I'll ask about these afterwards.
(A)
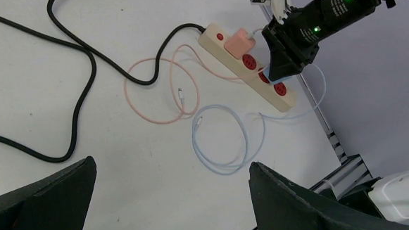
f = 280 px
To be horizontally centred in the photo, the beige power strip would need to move left.
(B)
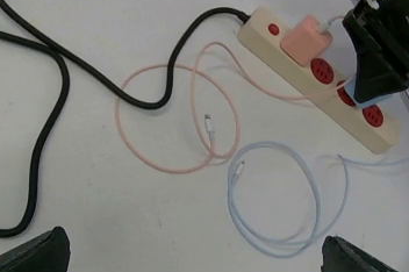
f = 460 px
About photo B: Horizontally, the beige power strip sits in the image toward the right.
